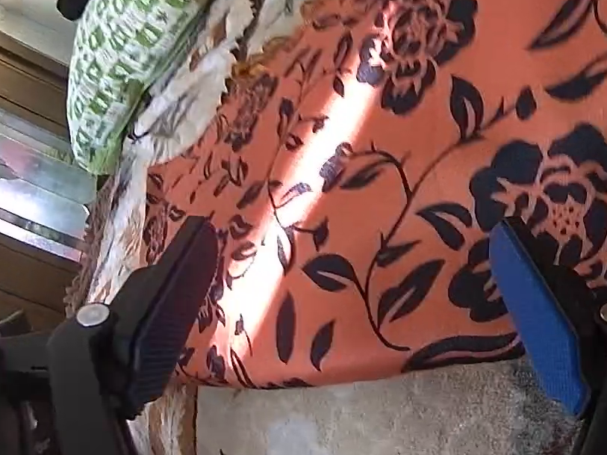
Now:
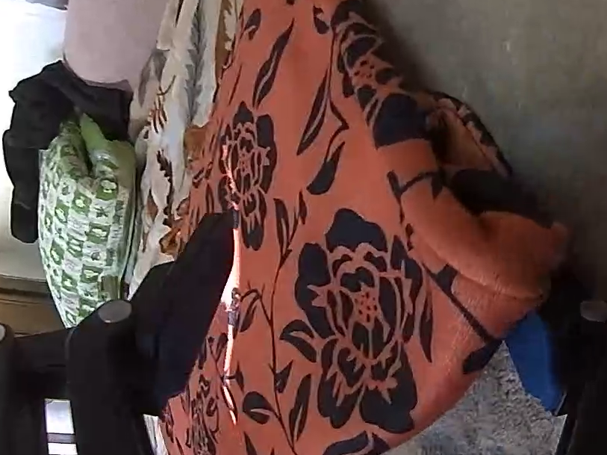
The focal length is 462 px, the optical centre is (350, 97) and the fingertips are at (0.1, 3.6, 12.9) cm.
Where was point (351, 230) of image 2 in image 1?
[585, 146]
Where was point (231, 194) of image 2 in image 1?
[381, 51]
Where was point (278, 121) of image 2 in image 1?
[489, 6]
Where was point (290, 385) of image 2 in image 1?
[403, 264]
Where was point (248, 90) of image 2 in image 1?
out of view
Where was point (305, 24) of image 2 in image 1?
out of view
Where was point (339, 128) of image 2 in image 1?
out of view
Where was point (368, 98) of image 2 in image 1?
out of view
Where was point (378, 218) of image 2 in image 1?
out of view
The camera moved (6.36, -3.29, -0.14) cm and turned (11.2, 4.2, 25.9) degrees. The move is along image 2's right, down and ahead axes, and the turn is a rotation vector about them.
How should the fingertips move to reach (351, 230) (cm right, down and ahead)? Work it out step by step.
Match in image 1: (585, 146)
Lens distortion: too large to triangulate
Depth by eye ≈ 12.9 cm
Right of the camera = (x - centre x) × depth / focal length = (351 - 350) × 12.9 / 462 = 0.0 cm
Down from the camera = (y - centre y) × depth / focal length = (230 - 97) × 12.9 / 462 = 3.7 cm
From the fingertips = (right, down, depth) - fingertips = (0.0, 3.7, 12.9) - (0.1, 3.6, 12.9) = (-0.1, 0.1, 0.0) cm
Is that point where the fingertips would close? yes
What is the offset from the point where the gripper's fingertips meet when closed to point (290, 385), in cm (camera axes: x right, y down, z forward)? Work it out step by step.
Match in image 1: (403, 264)
Lens distortion: too large to triangulate
Depth by eye ≈ 15.2 cm
Right of the camera ≈ -2.3 cm
Down from the camera ≈ 11.1 cm
From the fingertips = (right, down, depth) - fingertips = (-2.3, 11.1, 15.2) - (0.1, 3.6, 12.9) = (-2.4, 7.5, 2.3) cm
Is that point where the fingertips would close? no
